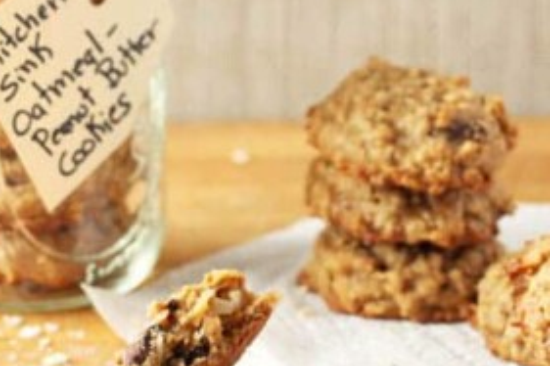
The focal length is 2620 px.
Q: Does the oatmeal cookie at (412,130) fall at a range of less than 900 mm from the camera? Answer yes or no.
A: Yes.
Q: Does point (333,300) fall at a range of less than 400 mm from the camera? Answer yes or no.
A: No.
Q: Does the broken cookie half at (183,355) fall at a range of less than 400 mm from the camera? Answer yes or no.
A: No.
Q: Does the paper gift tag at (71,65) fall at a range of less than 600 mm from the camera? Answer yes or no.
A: No.
